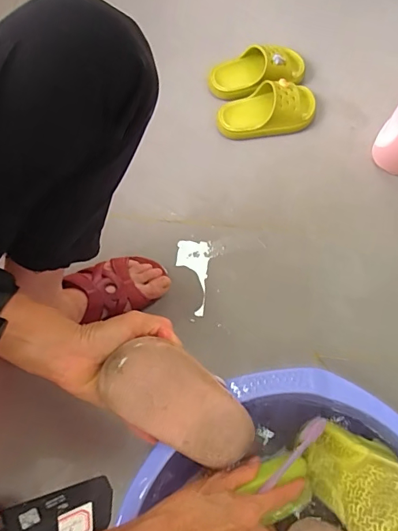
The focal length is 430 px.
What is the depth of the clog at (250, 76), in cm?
78.0
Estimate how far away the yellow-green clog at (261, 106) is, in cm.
74.5
